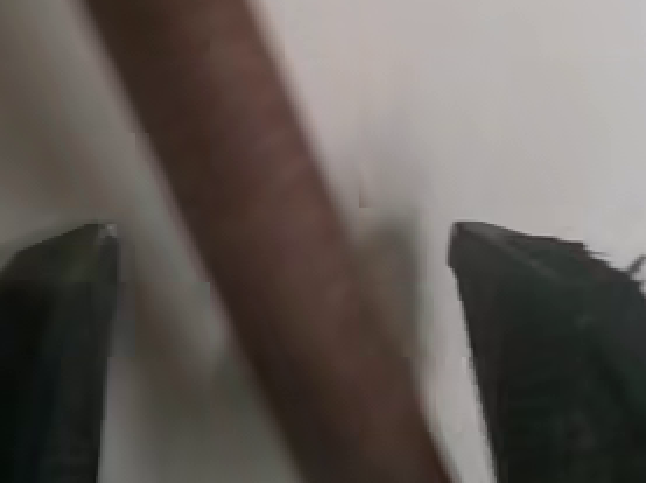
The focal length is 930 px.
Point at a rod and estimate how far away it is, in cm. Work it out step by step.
Pixel: (234, 218)
Opposite edges: (215, 288), (343, 230)
Span in pixels = √((343 − 215)² + (288 − 230)²) = 141 px
True span ≈ 1.2 cm
Depth = focal length × true span / span in pixels = 930 × 1.2 / 141 = 7.9 cm
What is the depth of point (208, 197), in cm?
7.7
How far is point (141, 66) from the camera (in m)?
0.074
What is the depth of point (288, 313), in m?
0.078
